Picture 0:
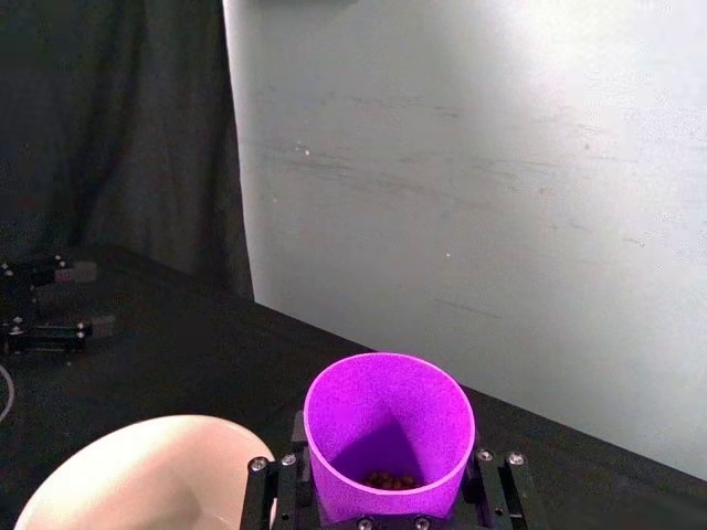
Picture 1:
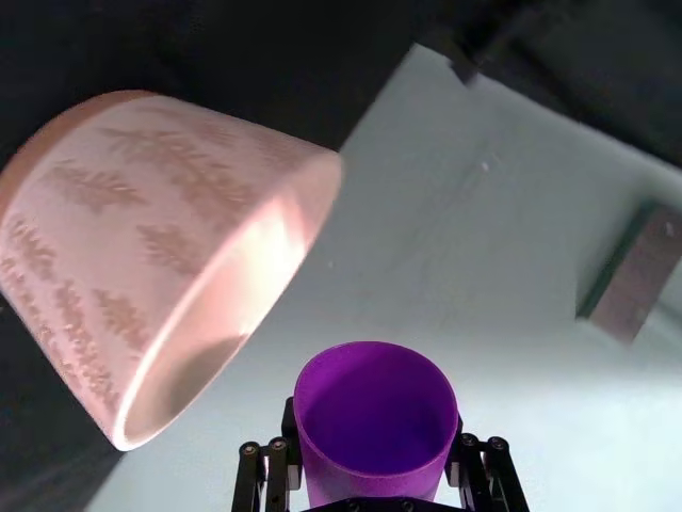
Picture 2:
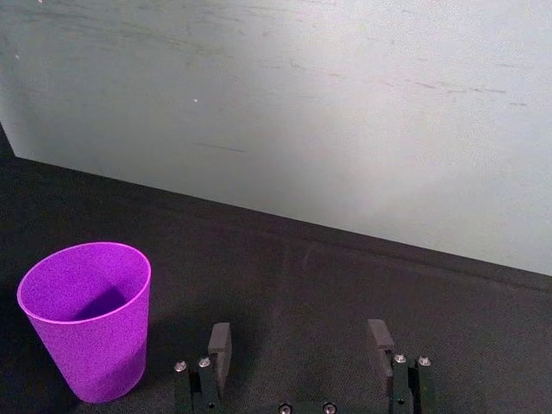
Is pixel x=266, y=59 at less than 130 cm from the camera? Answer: Yes
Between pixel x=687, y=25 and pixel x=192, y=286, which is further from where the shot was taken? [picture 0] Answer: Pixel x=192, y=286
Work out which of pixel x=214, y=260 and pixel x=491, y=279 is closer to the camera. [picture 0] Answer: Pixel x=491, y=279
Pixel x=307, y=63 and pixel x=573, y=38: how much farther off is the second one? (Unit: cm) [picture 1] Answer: ~41.2 cm
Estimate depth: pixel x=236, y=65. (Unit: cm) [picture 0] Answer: ~90.6 cm
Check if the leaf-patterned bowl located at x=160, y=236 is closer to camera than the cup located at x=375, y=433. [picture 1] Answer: Yes
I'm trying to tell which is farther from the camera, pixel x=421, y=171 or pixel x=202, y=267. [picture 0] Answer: Pixel x=202, y=267
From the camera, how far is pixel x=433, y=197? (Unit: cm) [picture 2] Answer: ~66.6 cm
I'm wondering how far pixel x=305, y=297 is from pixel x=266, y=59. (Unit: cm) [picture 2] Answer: ~46.4 cm
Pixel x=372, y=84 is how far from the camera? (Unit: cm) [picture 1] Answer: ~44.1 cm
